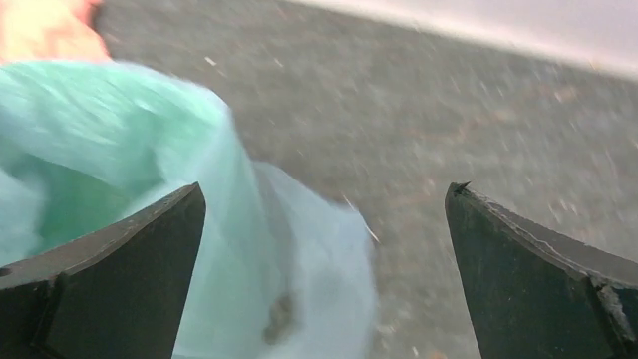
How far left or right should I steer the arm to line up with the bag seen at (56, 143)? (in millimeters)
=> 195 millimeters left
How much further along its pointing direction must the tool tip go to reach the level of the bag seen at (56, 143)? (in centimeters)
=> 11.4 centimeters
